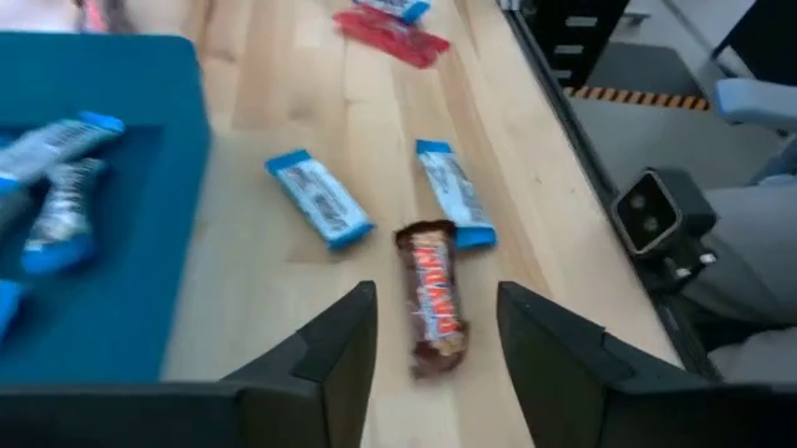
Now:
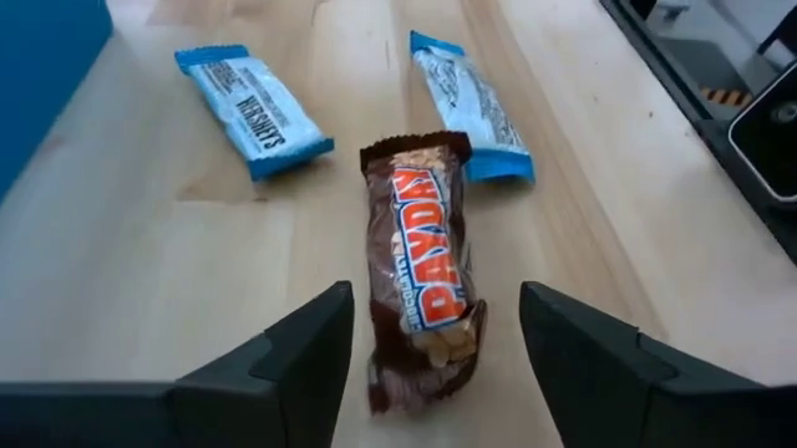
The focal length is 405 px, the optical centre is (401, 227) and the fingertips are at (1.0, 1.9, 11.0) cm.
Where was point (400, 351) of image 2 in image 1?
[426, 349]
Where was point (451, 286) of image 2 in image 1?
[451, 316]
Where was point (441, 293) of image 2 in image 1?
[446, 319]
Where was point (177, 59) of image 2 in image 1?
[267, 165]
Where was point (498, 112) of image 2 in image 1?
[473, 200]
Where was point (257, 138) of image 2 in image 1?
[328, 223]
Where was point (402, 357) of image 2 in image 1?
[427, 352]
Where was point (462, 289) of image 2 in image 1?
[457, 316]
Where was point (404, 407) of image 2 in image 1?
[427, 376]
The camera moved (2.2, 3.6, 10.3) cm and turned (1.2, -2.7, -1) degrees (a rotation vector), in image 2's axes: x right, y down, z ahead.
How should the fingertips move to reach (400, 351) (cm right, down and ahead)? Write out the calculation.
Same point in image 1: (426, 349)
Lens distortion: small
Corrected for the turn = (426, 349) rotated by (-1.2, 2.7, 1) degrees = (443, 359)
Disparity in x = 443 − 400 = 43 px
Pixels from centre = 443 − 401 = 42 px
Depth = (focal length × move right − pixels from centre × move ahead) / disparity = (405 × 2.2 − 42 × 10.3) / 43 = (891 − 432.6) / 43 = 458.4 / 43 = 10.7 cm
Right of the camera = (x − centre x) × depth / focal length = (400 − 401) × 10.7 / 405 = 0.0 cm
Down from the camera = (y − centre y) × depth / focal length = (351 − 227) × 10.7 / 405 = 3.3 cm
Offset = (right, down, depth) − fingertips = (0.0, 3.3, 10.7) − (1.0, 1.9, 11.0) = (-1.0, 1.4, -0.3) cm
Between the fingers? maybe
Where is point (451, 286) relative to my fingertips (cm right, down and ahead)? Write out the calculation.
Same point in image 1: (451, 316)
Lens distortion: small
Corrected for the turn = (451, 316) rotated by (-1.2, 2.7, 1) degrees = (469, 327)
Disparity in y = 327 − 286 = 41 px
Pixels from centre = 327 − 227 = 100 px
Depth = (focal length × move down − pixels from centre × move ahead) / disparity = (405 × 3.6 − 100 × 10.3) / 41 = (1458 − 1030) / 41 = 428 / 41 = 10.4 cm
Right of the camera = (x − centre x) × depth / focal length = (451 − 401) × 10.4 / 405 = 1.3 cm
Down from the camera = (y − centre y) × depth / focal length = (286 − 227) × 10.4 / 405 = 1.5 cm
Offset = (right, down, depth) − fingertips = (1.3, 1.5, 10.4) − (1.0, 1.9, 11.0) = (0.3, -0.4, -0.6) cm
Between the fingers? yes
